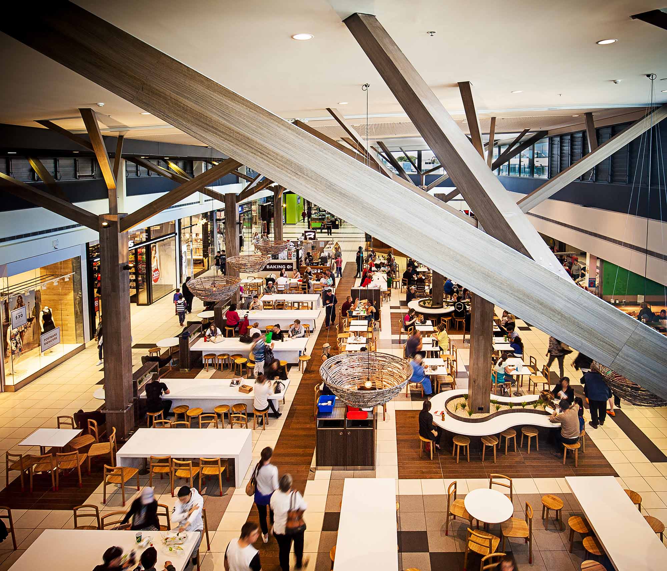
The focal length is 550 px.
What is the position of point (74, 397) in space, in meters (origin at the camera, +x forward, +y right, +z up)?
(11.17, -5.23, -2.27)

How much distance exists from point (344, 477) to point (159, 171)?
940 cm

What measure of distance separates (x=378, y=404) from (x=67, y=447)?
569cm

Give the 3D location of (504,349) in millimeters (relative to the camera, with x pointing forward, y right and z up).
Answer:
(12289, 3788, -1429)

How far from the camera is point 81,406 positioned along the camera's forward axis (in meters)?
10.8

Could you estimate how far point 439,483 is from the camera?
814cm

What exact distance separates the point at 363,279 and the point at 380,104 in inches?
450

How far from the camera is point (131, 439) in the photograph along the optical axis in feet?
27.2

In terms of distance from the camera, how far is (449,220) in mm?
1672

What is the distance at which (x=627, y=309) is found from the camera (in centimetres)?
1155

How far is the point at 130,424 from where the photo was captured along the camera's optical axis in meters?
9.52

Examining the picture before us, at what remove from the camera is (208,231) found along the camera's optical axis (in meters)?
25.6

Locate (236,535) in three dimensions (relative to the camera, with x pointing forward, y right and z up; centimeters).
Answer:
(695, -122, -314)

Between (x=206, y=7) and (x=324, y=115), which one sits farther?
(x=324, y=115)

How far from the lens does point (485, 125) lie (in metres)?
11.5

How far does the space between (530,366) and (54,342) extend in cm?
1102

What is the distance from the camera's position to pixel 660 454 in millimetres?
8828

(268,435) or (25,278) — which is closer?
(268,435)

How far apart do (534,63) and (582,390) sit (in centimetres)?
879

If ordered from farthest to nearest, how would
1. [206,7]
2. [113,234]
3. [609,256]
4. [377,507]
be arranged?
[609,256]
[113,234]
[377,507]
[206,7]

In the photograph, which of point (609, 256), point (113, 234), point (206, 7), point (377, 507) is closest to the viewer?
point (206, 7)

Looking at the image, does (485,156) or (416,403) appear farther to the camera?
(416,403)

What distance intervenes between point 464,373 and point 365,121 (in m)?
6.03
